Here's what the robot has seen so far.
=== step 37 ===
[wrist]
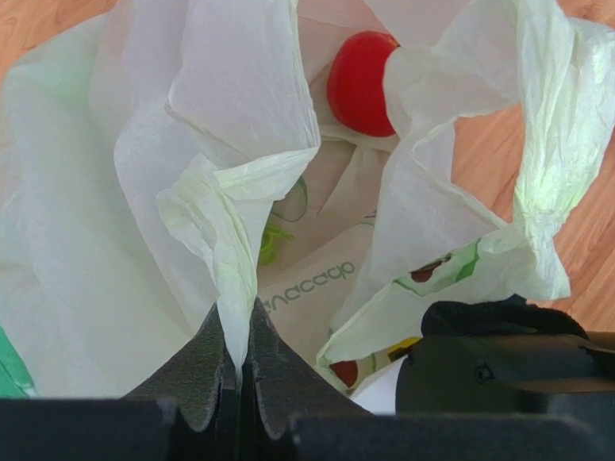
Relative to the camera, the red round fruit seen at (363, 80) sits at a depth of 0.36 m.
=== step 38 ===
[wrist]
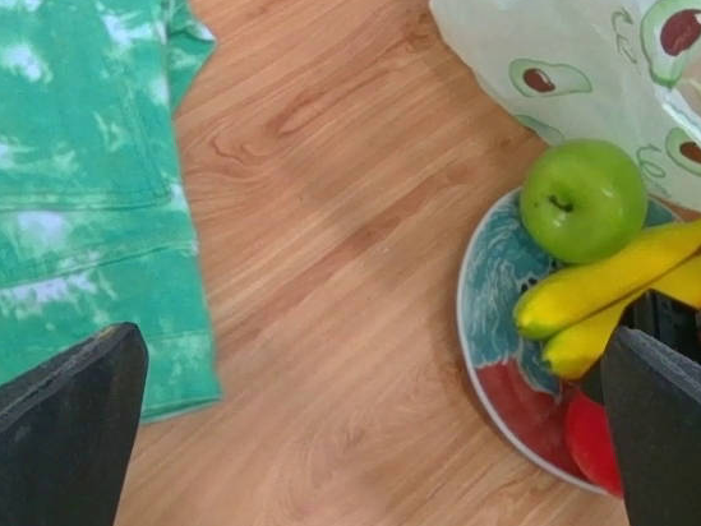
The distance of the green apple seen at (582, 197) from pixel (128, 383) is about 0.40 m.
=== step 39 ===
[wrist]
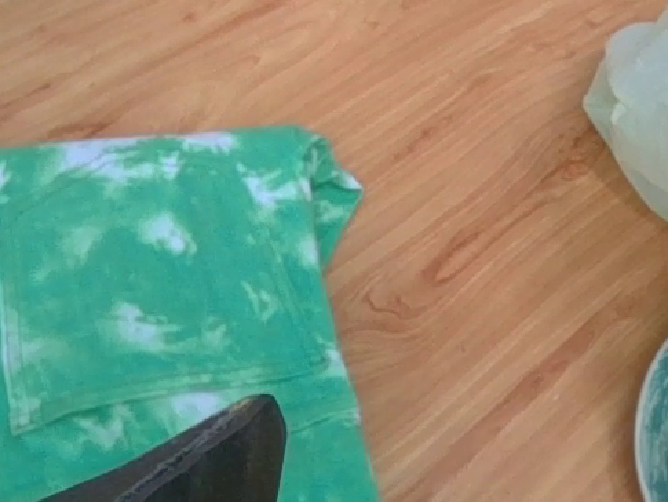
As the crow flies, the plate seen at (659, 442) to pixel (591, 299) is 0.11 m.
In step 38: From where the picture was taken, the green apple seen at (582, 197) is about 0.50 m away.
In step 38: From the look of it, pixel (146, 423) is 0.47 m from the camera.
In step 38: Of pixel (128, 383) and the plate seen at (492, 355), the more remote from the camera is the plate seen at (492, 355).
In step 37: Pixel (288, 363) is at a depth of 0.09 m.
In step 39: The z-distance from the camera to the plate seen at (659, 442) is 0.51 m.
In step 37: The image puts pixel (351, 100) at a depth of 0.36 m.
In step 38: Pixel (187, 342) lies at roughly 0.47 m from the camera.
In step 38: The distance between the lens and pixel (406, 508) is 0.49 m.
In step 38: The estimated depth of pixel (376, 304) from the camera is 0.53 m.
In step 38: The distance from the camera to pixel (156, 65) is 0.51 m.
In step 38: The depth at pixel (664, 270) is 0.53 m.
